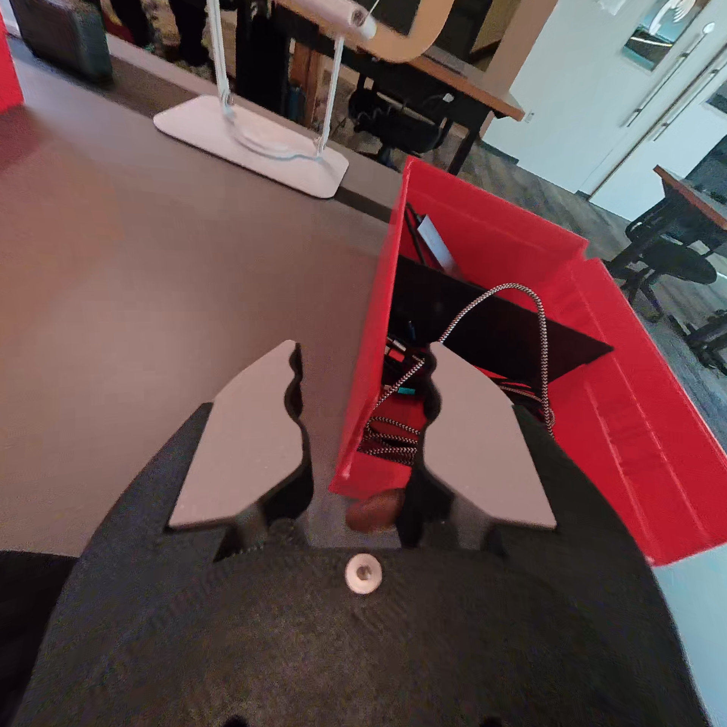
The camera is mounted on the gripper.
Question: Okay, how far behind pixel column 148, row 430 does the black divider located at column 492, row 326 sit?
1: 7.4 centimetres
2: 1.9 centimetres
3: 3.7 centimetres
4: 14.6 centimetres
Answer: 1

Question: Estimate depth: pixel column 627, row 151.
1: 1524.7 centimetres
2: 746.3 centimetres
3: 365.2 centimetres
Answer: 3

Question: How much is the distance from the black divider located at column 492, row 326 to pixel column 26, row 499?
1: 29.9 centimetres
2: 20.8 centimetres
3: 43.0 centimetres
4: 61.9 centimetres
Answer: 1

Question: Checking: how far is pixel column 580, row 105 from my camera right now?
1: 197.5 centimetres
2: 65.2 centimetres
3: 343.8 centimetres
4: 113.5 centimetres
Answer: 3

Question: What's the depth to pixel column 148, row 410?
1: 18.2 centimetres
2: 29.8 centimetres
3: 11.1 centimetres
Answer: 1

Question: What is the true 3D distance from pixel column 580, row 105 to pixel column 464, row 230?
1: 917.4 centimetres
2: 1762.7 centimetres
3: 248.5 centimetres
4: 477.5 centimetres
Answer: 4

